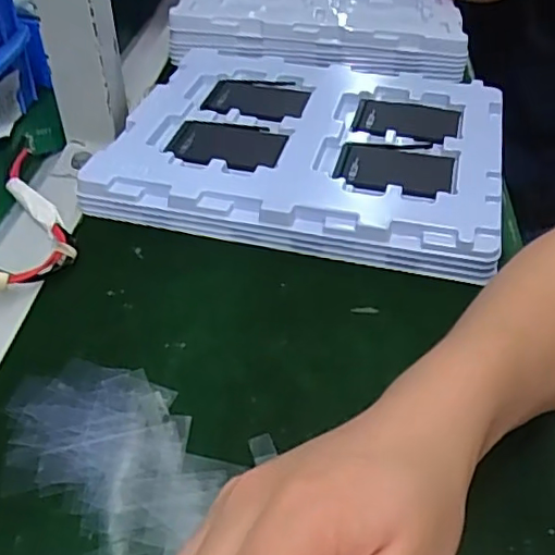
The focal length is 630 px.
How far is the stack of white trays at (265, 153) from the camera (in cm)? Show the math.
Edge pixels: (78, 171), (502, 243)
True size: about 32.6 cm
Size in the image = sqrt((502 - 78)^2 + (243 - 171)^2) = 430 px
Distance from the camera = focal length * true size / size in the image = 630 * 32.6 / 430 = 47.8 cm
